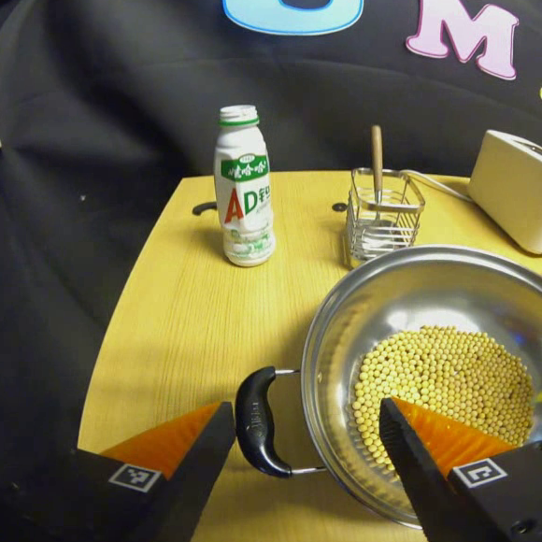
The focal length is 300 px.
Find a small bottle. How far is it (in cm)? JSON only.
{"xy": [242, 158], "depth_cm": 26.1}
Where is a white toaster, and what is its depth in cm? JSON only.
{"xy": [533, 191], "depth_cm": 34.2}
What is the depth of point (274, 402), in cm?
21.7
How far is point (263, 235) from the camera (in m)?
0.329
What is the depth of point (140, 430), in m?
0.181
